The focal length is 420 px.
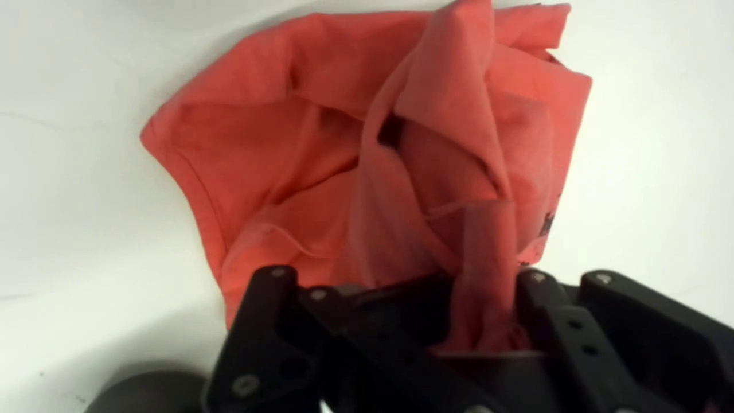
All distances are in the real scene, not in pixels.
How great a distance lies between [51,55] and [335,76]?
14.6 cm

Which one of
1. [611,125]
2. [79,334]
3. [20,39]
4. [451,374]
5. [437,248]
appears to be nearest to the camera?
[451,374]

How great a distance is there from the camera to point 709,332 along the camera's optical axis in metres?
0.102

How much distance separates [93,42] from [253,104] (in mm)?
86

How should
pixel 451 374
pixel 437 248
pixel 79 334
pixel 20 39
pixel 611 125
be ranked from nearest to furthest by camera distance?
pixel 451 374, pixel 437 248, pixel 20 39, pixel 79 334, pixel 611 125

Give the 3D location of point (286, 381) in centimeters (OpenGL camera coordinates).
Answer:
(-1.7, -3.6, -8.6)

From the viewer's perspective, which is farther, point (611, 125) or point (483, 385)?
point (611, 125)

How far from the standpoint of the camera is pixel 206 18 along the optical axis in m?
0.228

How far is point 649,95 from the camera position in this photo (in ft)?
0.988

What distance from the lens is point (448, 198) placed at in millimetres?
139

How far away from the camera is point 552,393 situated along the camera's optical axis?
3.36 inches

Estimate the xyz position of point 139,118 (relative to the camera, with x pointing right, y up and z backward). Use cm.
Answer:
(-12.8, 5.0, -23.3)

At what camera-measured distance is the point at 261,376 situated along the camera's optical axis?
0.288 ft

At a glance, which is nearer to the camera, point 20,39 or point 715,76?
point 20,39

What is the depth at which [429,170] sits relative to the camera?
0.144 meters

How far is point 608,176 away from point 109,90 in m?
0.329

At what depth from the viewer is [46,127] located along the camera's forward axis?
8.84 inches

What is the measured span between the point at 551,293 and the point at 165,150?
206mm

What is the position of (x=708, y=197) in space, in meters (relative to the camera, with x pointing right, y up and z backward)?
(0.269, 0.009, -0.334)

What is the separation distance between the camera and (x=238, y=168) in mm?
244

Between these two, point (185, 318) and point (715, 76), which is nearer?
point (185, 318)

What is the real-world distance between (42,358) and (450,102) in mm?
281

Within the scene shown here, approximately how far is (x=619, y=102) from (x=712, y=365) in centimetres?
24.8
